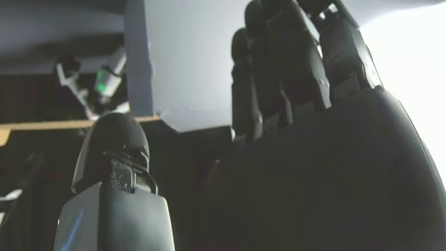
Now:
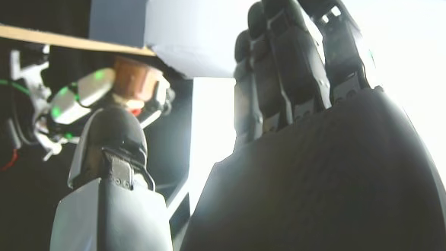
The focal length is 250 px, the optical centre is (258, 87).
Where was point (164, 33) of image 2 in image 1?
[169, 99]
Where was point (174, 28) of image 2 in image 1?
[177, 93]
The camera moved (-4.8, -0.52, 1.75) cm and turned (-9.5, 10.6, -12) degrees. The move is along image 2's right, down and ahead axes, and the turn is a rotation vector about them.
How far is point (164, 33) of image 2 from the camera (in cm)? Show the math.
Same point in image 1: (169, 99)
Lens distortion: small
Corrected for the turn = (169, 99) rotated by (9.5, -10.6, 12) degrees = (115, 31)
Disparity in x = 115 - 164 = -49 px
Pixels from centre = 115 - 258 = -143 px
Depth = (focal length × move right - pixels from centre × move ahead) / disparity = (250 × (-4.8) - (-143) × 1.75) / (-49) = (-1200 - (-250.25)) / (-49) = -949.75 / (-49) = 19.4 cm
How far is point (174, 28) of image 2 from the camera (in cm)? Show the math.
Same point in image 1: (177, 93)
Lens distortion: small
Corrected for the turn = (177, 93) rotated by (9.5, -10.6, 12) degrees = (126, 26)
Disparity in x = 126 - 174 = -48 px
Pixels from centre = 126 - 258 = -132 px
Depth = (focal length × move right - pixels from centre × move ahead) / disparity = (250 × (-4.8) - (-132) × 1.75) / (-48) = (-1200 - (-231)) / (-48) = -969 / (-48) = 20.2 cm
